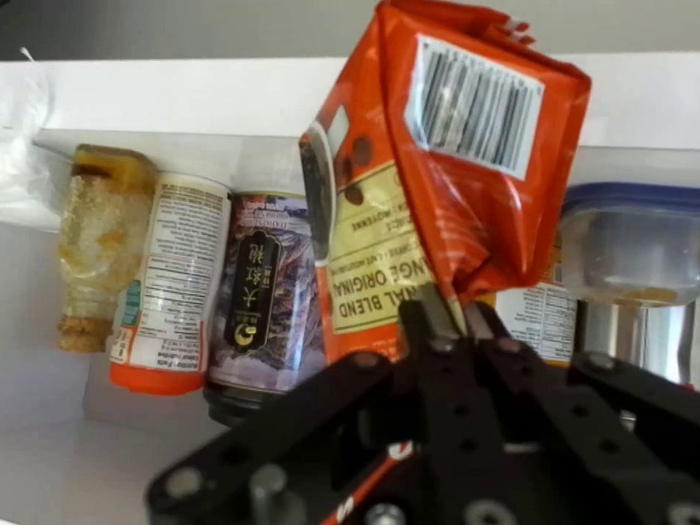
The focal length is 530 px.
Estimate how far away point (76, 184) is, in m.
0.31
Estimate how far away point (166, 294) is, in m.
0.34
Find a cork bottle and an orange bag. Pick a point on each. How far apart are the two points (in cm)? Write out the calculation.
Cork bottle: at (112, 183), depth ≈ 31.3 cm
Orange bag: at (440, 141), depth ≈ 15.0 cm
Difference in the image plane ≈ 16.3 cm
Depth difference = 31.3 - 15.0 = 16.3 cm
Straight-line distance = √(difference in the image plane² + depth difference²) = √(16.3² + 16.3²) = 23.1 cm
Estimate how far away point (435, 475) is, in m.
0.08
